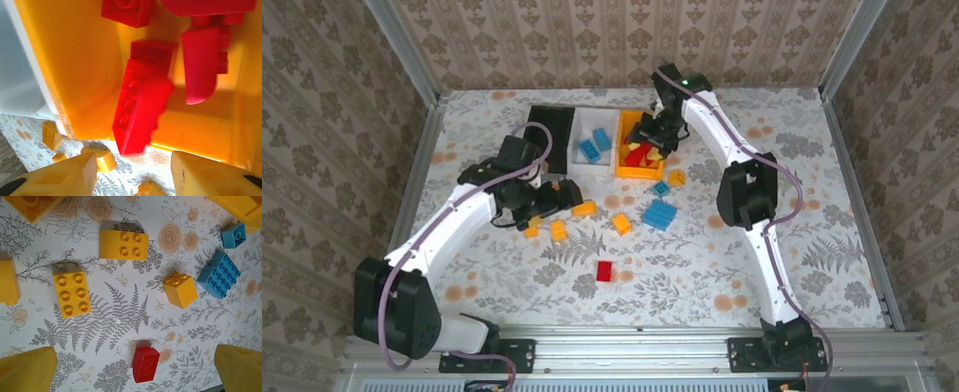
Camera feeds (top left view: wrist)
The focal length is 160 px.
### From where the fingers are now, what move reaches the long red lego at pixel (141, 107)? Give all three directions.
The end effector reaches the long red lego at pixel (141, 107) with its fingertips after moving 0.004 m to the right, 0.026 m up and 0.014 m forward.

### From where the fingers are now, what move reaches the orange-yellow bin at pixel (82, 61)? Give all three directions.
The end effector reaches the orange-yellow bin at pixel (82, 61) with its fingertips after moving 0.036 m to the left, 0.047 m up and 0.044 m forward.

